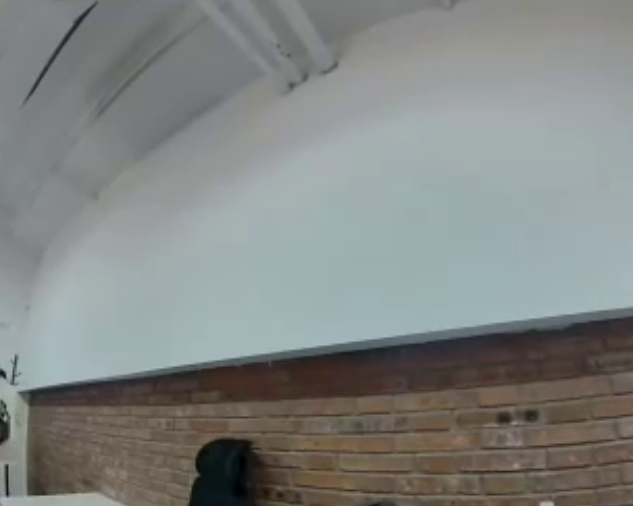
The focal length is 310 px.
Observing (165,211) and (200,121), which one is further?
(200,121)

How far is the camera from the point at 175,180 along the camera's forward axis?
1943 millimetres

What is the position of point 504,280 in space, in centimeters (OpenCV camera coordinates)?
(46.5, 4.6, 70.1)

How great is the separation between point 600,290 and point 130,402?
6.949 ft

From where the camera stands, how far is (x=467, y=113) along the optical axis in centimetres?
102.7

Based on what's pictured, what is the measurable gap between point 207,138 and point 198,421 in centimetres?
158.7

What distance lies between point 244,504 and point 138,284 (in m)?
1.329

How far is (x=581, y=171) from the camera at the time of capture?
28.51 inches

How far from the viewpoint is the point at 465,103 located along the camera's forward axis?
105.7 cm

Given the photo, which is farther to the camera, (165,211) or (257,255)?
(165,211)

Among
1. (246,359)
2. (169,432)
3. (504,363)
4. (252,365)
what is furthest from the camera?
(169,432)

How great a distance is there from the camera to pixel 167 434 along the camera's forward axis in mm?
1276

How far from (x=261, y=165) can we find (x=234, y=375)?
3.007ft

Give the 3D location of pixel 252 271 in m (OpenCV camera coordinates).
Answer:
(-0.234, 0.064, 1.189)

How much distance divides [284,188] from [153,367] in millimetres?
951

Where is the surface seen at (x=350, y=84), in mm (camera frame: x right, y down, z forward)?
(132, -779, 1452)

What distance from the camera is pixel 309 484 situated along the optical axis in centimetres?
82.6

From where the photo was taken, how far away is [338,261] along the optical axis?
99.8 centimetres

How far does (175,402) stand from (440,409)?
3.917ft

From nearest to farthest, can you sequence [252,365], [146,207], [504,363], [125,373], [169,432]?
[504,363], [252,365], [169,432], [125,373], [146,207]

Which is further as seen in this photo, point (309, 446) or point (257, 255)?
point (257, 255)

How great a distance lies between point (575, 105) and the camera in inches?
32.90

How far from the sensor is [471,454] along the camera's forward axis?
0.633 meters
